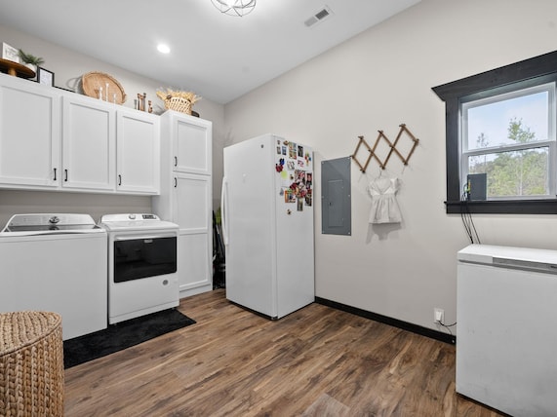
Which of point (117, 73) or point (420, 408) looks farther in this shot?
point (117, 73)

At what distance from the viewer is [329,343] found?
215 centimetres

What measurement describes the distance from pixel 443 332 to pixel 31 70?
4210mm

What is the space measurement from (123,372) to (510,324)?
2335mm

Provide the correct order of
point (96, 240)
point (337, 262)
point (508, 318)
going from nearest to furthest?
point (508, 318) < point (96, 240) < point (337, 262)

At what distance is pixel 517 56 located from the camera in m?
1.82

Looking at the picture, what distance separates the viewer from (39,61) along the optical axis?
8.51ft

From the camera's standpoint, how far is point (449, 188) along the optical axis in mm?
2087

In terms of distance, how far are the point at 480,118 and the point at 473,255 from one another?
4.12ft

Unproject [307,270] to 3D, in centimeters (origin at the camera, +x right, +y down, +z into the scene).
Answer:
(33, 69, 296)

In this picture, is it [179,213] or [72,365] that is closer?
[72,365]

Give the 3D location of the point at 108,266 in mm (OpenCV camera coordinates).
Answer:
(-1569, 537, 2480)

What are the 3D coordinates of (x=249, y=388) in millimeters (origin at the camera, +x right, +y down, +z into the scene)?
(-178, 1101, 1632)

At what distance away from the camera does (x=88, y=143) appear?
2.75 metres

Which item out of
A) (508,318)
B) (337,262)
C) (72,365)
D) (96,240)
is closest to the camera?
(508,318)

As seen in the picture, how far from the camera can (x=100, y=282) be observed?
2388mm

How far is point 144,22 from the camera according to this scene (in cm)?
250

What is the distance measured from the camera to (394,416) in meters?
1.39

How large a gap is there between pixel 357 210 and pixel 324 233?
483 mm

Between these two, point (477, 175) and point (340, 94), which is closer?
point (477, 175)

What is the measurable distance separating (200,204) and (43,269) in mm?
1684

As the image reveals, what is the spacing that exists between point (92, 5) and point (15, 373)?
2785 millimetres

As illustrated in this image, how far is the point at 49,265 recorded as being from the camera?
2149 millimetres
